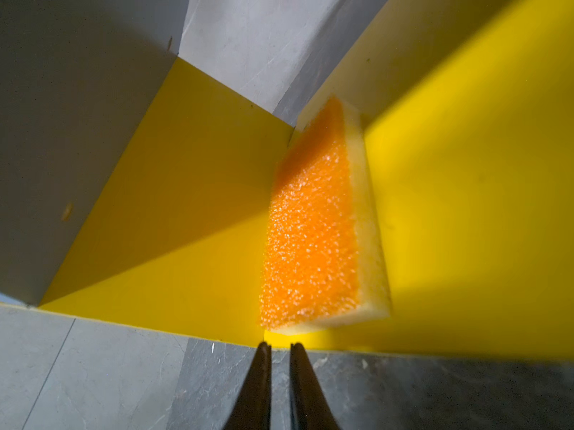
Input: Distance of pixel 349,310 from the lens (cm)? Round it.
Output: 8
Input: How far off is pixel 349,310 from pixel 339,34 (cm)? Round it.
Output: 27
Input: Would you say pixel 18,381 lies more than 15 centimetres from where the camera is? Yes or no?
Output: yes
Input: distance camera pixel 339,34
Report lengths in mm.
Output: 256
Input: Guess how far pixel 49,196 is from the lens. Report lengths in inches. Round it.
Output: 4
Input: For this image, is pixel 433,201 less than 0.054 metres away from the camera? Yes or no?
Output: no
